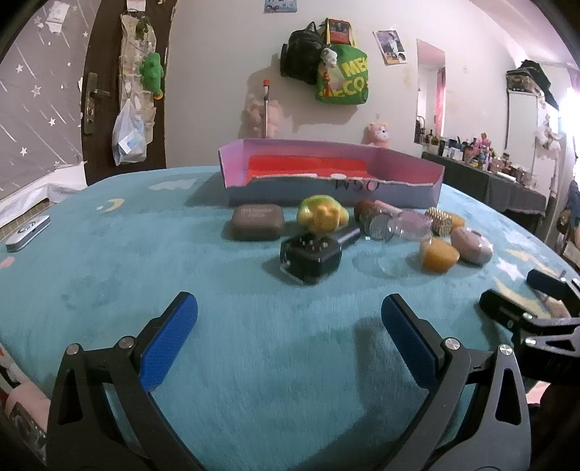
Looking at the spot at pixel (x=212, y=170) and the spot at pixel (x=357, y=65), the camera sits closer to the spot at pixel (x=212, y=170).
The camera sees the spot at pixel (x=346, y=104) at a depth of 117.2 cm.
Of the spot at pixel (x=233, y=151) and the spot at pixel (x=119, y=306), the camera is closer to the spot at pixel (x=119, y=306).
